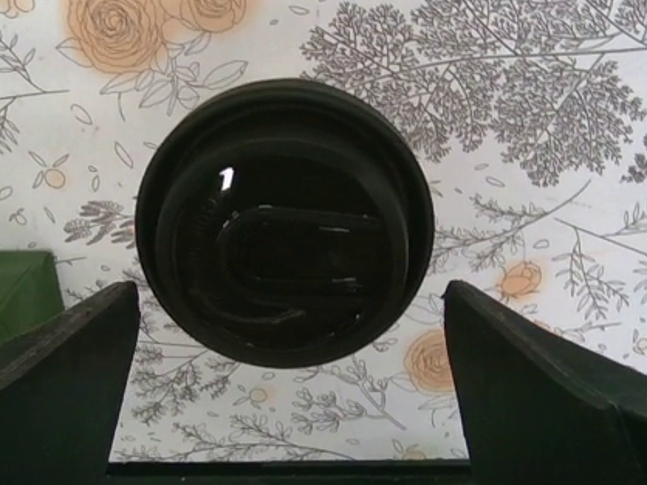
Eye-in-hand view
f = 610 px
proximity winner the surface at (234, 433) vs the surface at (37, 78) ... the surface at (37, 78)
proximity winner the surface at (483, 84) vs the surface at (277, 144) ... the surface at (277, 144)
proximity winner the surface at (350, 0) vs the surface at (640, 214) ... the surface at (350, 0)
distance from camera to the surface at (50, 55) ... 24.5 cm
